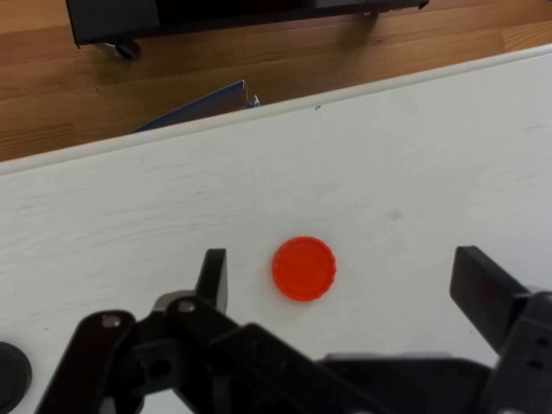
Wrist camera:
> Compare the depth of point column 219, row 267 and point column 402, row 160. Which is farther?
Point column 402, row 160 is the more distant one.
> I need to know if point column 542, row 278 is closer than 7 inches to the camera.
No
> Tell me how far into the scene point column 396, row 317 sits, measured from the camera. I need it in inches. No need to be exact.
9 inches from the camera.
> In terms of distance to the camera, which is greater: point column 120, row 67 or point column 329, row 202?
I'd go with point column 120, row 67.
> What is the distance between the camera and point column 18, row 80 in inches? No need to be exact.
About 30 inches from the camera.
